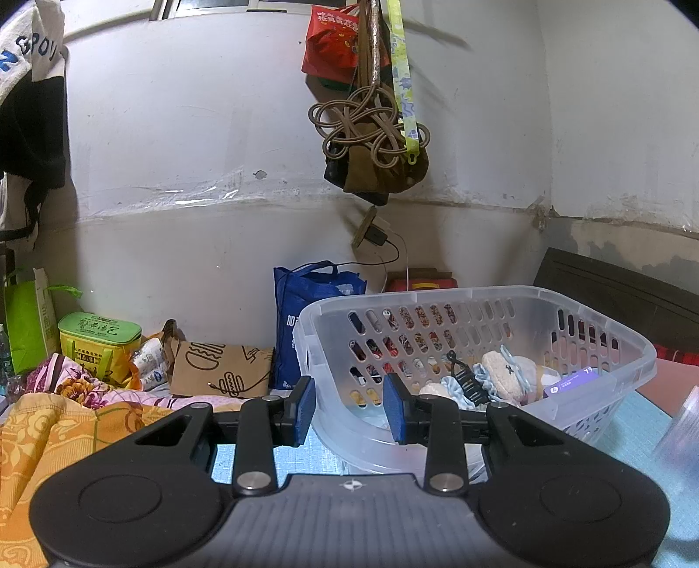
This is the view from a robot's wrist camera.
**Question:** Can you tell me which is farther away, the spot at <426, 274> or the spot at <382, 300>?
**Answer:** the spot at <426, 274>

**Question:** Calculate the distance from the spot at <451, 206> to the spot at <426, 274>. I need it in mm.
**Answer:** 264 mm

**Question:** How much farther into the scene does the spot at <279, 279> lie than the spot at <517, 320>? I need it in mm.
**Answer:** 609 mm

